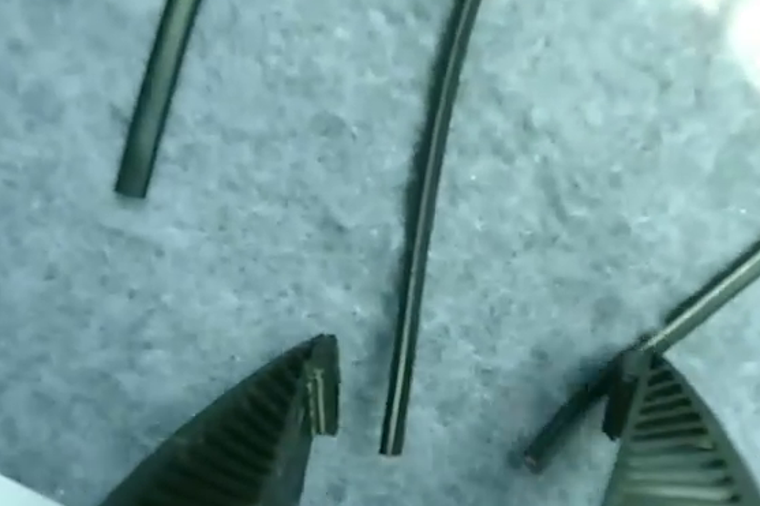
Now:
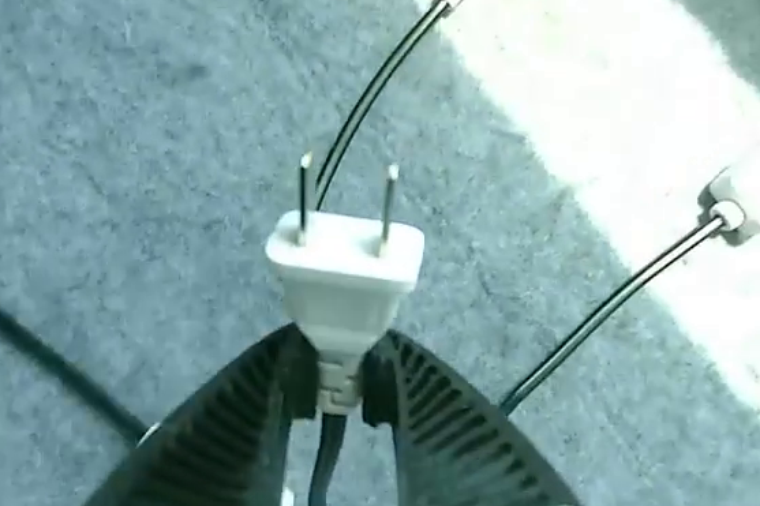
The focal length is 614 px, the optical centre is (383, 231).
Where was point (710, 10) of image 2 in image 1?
out of view
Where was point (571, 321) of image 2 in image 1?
[724, 269]
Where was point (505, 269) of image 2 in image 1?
[600, 170]
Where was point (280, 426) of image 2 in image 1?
on the gripper
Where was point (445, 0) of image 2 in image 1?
out of view
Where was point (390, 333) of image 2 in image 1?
on the gripper
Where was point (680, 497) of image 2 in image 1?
out of view
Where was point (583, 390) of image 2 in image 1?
[732, 396]
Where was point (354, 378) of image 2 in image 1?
moved
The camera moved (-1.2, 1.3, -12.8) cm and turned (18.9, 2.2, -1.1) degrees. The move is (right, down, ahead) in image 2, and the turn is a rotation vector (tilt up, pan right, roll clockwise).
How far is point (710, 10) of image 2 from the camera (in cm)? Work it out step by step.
In image 1: out of view, so can't triangulate
Estimated depth: about 27.9 cm
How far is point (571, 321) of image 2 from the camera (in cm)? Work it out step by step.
In image 1: (724, 269)
Lens distortion: small
Without the rotation = (724, 269) rotated by (-18.9, -2.2, 1.1) degrees = (717, 488)
Shift in y = 488 - 321 = 167 px
Pixels from centre = 488 - 231 = 257 px
Depth = (focal length * move down - pixels from centre * move ahead) / shift = (614 * 1.3 - 257 * (-12.8)) / 167 = (798.2 - (-3289.6)) / 167 = 4087.8 / 167 = 24.5 cm
